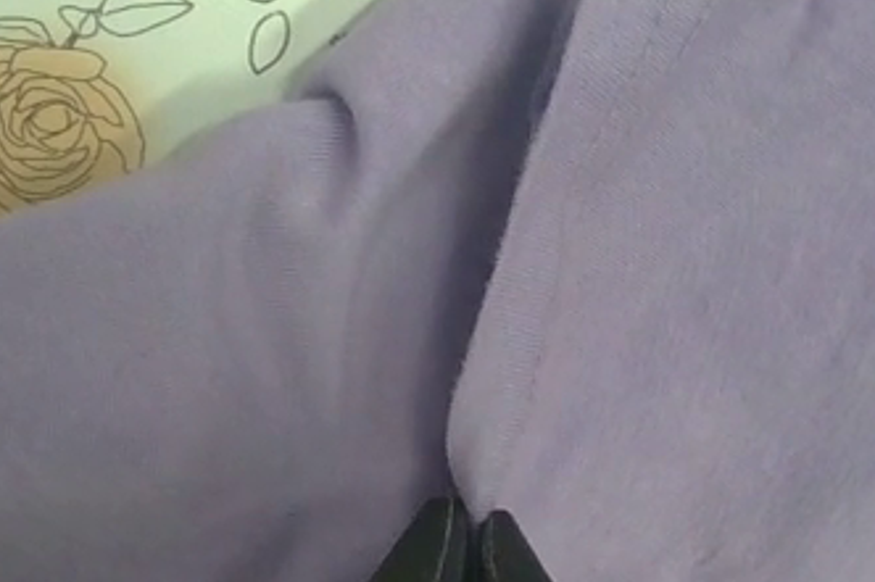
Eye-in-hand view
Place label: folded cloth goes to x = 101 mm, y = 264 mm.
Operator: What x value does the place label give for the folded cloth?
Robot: The label gives an x value of 101 mm.
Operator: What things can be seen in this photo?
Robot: Cloth, a patterned surface, gripper tips
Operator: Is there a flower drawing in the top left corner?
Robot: Yes, there is.
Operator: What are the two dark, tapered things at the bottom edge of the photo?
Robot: Gripper fingers
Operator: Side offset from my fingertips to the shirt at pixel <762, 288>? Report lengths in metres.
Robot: right by 0.047
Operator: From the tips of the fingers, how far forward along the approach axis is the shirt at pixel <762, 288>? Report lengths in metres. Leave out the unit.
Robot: 0.040
